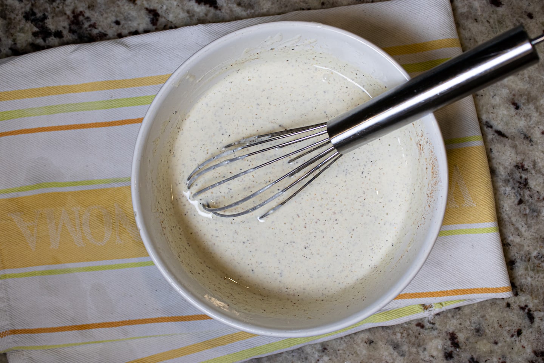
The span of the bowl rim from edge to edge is 19.0cm.
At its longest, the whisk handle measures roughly 11.9cm.
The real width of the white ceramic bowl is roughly 19.5cm.
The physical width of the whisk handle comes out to 2.0cm.
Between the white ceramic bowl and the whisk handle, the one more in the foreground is the whisk handle.
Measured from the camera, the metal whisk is 31.0cm away.
